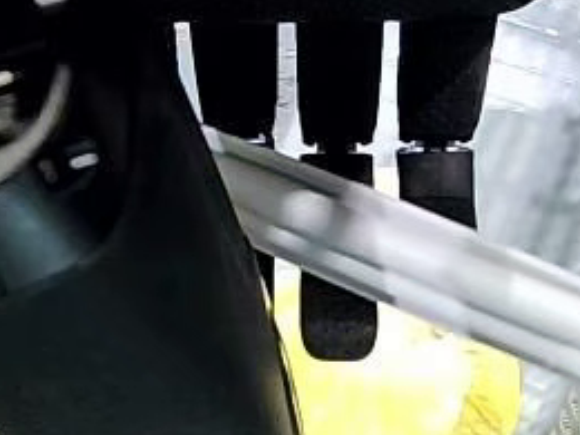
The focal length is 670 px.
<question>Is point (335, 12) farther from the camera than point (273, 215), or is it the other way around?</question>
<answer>point (273, 215)</answer>
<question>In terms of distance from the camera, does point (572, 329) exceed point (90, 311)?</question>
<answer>yes</answer>
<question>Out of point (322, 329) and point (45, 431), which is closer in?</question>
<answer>point (45, 431)</answer>
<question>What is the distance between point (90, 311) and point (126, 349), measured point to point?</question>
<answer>7 mm</answer>
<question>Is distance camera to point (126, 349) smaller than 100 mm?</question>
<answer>yes</answer>
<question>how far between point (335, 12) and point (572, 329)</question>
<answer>74 mm</answer>
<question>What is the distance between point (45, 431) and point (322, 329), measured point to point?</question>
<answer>65 mm</answer>
